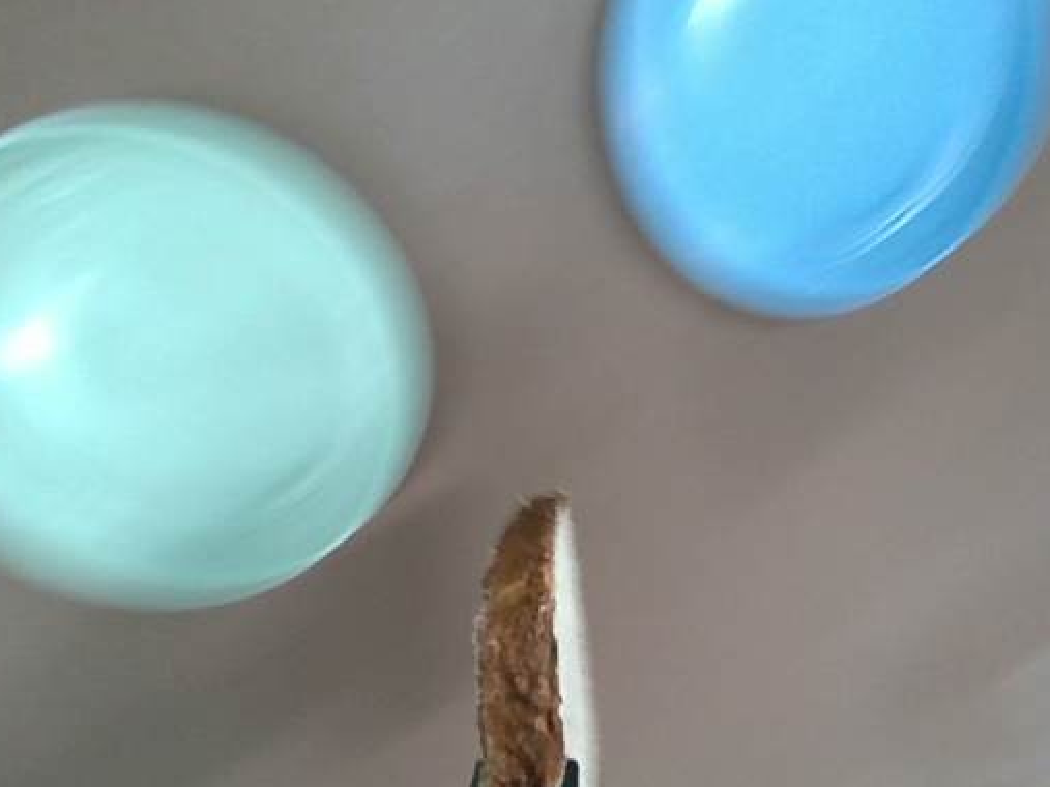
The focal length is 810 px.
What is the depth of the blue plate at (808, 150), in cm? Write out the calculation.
True span ≈ 19.9 cm
Edge pixels: (611, 156), (1034, 156)
Span in the image = 1034 - 611 = 423 px
Depth = focal length × true span / span in the image = 810 × 19.9 / 423 = 38.1 cm
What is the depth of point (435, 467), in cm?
39.2
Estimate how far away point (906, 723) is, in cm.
52.5
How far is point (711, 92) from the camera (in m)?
0.347
